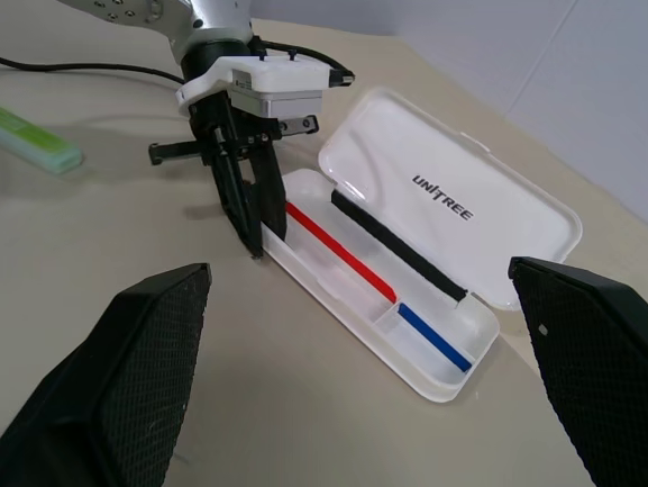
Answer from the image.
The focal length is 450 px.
The point at column 412, row 145 sits 347 millimeters from the camera.
The z-distance from the camera to the point at column 229, row 182 is 280 millimeters.
The segment joining the point at column 211, row 55 and the point at column 229, row 182 has a length of 78 millimeters.
The range from the camera to the point at column 434, row 191 is 338 millimeters.
